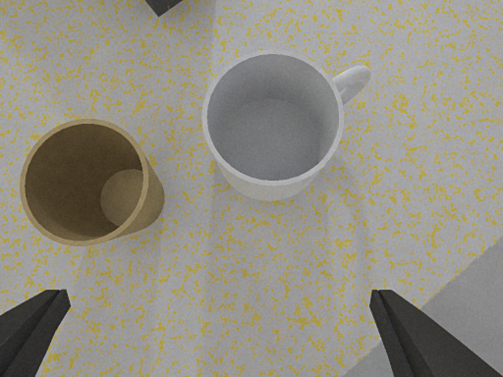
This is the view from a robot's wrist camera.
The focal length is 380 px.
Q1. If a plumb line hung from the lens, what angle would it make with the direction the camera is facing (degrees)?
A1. 9°

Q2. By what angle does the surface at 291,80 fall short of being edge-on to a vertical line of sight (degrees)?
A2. 0°

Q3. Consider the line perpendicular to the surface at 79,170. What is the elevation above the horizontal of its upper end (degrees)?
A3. 8°

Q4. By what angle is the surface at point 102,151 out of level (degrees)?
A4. 82°

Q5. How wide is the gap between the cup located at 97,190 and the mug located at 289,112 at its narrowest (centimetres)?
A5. 3.6 centimeters

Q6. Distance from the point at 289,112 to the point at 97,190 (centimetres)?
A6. 16.0 centimeters

